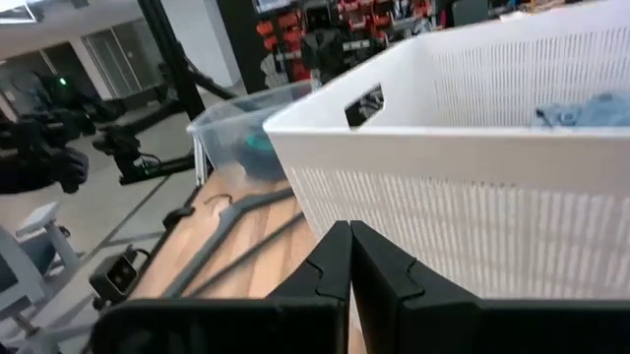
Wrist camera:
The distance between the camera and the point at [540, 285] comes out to 14.5 centimetres.
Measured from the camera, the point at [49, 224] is 124.3 centimetres away.
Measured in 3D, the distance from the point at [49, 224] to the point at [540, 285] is 160.0 centimetres.
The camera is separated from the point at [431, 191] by 14.6 centimetres.
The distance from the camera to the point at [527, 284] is 14.9 centimetres.
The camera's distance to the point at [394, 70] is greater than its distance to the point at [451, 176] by 21.7 centimetres.
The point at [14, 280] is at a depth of 112.1 centimetres.
